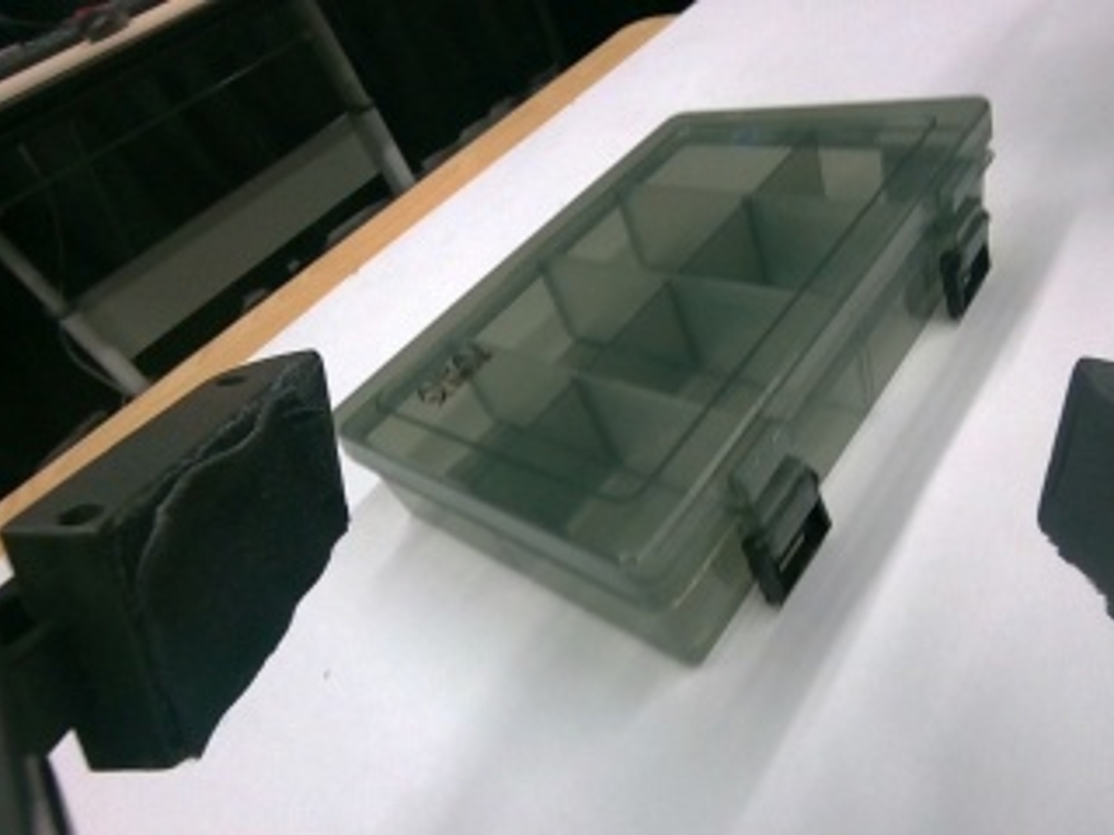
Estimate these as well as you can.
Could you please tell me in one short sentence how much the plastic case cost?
I can't tell from the photo how much the case cost.
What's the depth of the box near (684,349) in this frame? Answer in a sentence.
I'd say 258 millimeters.
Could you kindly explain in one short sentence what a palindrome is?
A palindrome is a word or phrase that reads the same forwards and backwards.
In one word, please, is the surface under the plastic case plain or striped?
Plain
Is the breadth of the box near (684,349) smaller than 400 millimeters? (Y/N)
Y.
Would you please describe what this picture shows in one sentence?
A closed, see-through grey-green plastic case with divided compartments and two black latches sits on a white surface between dark gripper fingers.
